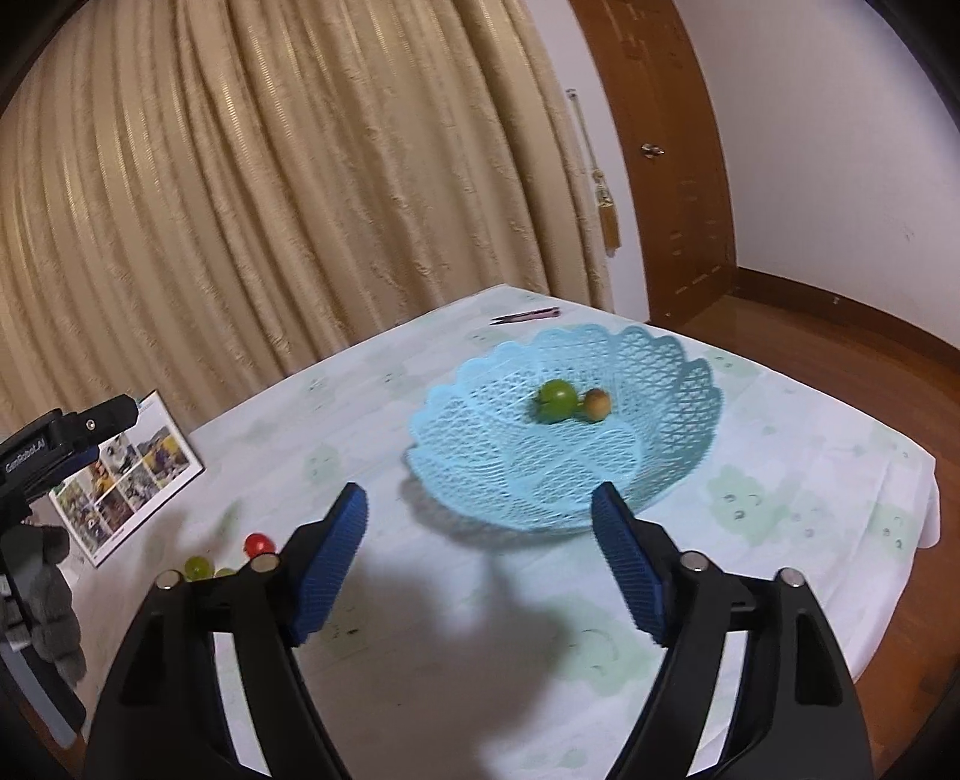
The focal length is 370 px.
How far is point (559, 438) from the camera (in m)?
0.282
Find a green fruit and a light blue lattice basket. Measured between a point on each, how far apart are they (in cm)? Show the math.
Green fruit: pixel (558, 402), depth ≈ 28.7 cm
Light blue lattice basket: pixel (481, 456), depth ≈ 28.3 cm
Difference in the image plane ≈ 7.4 cm
Depth difference = 28.7 − 28.3 = 0.4 cm
Straight-line distance = √(difference in the image plane² + depth difference²) = √(7.4² + 0.4²) = 7.4 cm
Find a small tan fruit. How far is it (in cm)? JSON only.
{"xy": [594, 399], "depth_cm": 28.0}
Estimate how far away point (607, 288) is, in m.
1.214
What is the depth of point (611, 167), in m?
1.223
